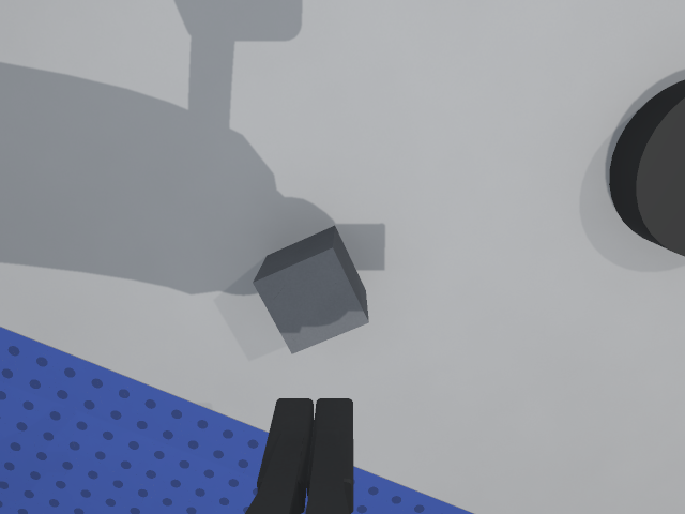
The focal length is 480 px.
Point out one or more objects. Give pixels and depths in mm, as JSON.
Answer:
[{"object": "cube", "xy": [313, 290], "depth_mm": 175}]

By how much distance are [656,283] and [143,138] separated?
8.84 inches

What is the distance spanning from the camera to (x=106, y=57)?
181 millimetres

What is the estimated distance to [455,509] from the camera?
105.7 centimetres

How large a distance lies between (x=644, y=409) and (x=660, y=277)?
67 millimetres

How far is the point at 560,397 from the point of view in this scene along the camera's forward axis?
0.740 feet

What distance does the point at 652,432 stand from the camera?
231mm

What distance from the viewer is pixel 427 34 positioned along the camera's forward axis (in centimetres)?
17.8

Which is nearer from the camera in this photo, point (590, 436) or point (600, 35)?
point (600, 35)

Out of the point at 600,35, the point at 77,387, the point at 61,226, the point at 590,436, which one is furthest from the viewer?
the point at 77,387

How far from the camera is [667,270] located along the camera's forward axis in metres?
0.205

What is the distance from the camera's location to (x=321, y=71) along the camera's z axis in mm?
182

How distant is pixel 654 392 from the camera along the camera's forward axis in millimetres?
224

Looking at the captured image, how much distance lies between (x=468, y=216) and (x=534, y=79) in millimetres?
58

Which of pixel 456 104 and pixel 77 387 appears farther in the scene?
pixel 77 387

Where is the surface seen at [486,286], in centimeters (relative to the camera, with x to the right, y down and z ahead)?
(6.3, 1.3, 20.8)

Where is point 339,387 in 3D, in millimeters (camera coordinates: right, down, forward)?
(-1, 61, 225)

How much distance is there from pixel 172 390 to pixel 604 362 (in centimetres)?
20.2
